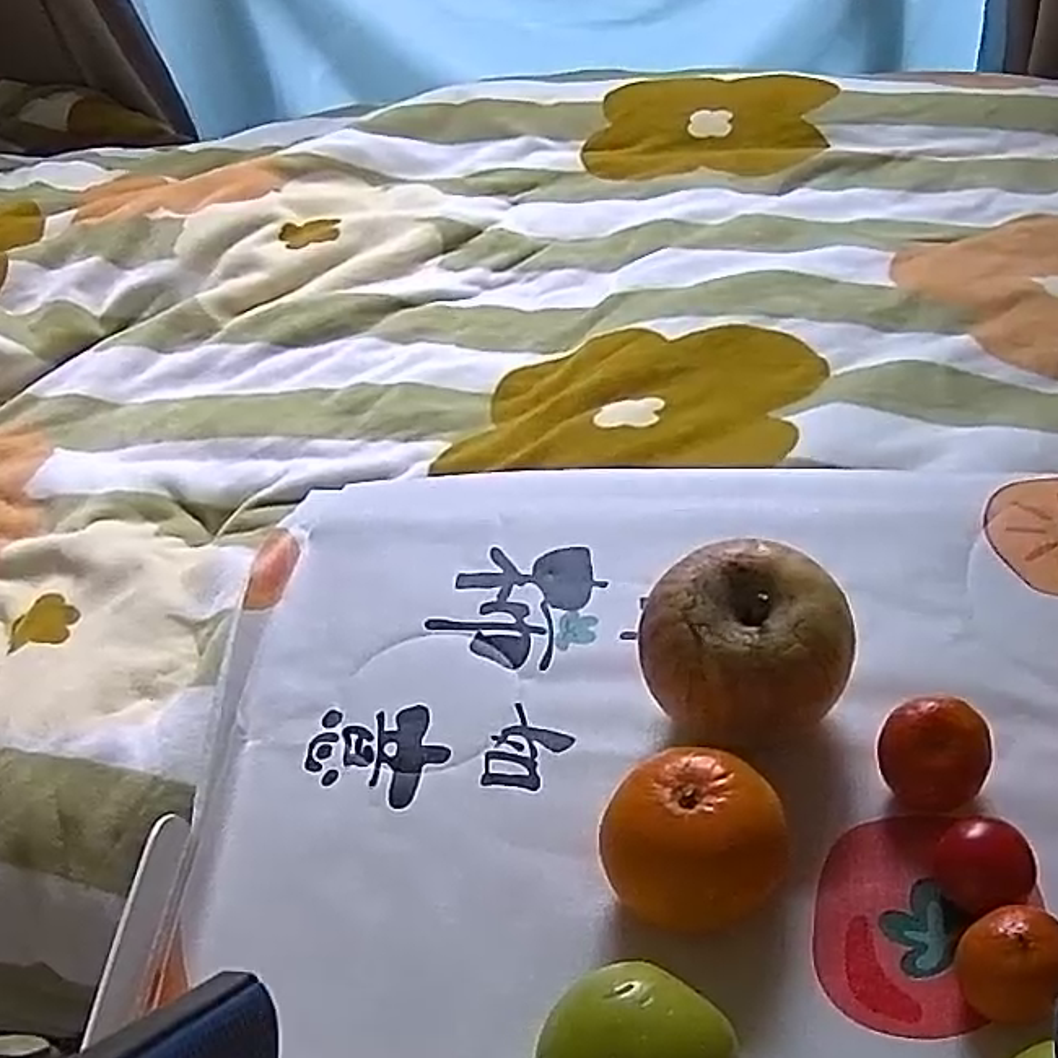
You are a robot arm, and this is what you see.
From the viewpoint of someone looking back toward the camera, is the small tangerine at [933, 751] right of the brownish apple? no
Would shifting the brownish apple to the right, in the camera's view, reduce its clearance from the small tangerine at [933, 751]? yes
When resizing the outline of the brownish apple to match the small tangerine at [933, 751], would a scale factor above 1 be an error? yes
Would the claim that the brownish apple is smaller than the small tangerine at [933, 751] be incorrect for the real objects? yes
